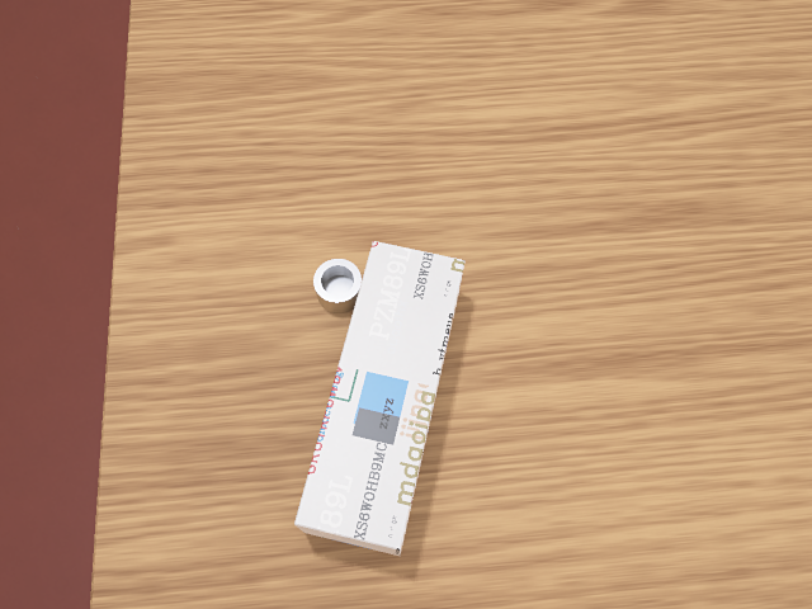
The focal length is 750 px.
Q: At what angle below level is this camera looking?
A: 68°
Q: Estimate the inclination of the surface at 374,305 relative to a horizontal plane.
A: 0°
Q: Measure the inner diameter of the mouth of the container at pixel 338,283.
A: 0.02 m
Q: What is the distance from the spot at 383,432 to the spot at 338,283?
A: 0.13 m
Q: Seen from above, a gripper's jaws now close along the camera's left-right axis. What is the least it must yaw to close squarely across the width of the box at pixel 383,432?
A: 12°
